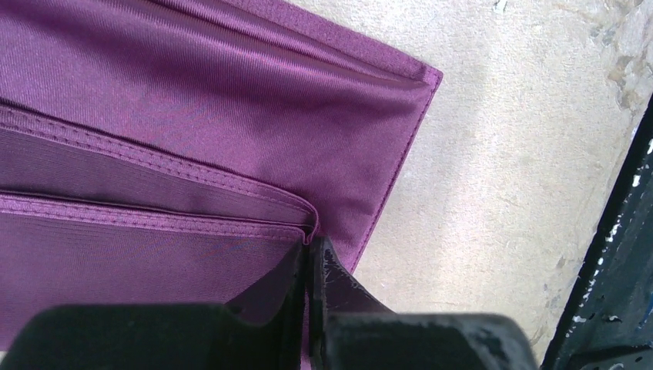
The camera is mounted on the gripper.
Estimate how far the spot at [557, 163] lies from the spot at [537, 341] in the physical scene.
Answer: Roughly 14.8 cm in a straight line.
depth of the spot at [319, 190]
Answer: Around 14.5 cm.
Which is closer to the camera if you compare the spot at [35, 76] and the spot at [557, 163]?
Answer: It's the spot at [35, 76].
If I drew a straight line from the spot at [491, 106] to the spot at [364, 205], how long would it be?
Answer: Looks like 7.2 cm.
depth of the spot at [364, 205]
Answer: I'd estimate 15.3 cm.
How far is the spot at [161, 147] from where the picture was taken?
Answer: Depth: 12.4 cm.
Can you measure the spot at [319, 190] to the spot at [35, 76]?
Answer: Best guess: 10.5 cm.
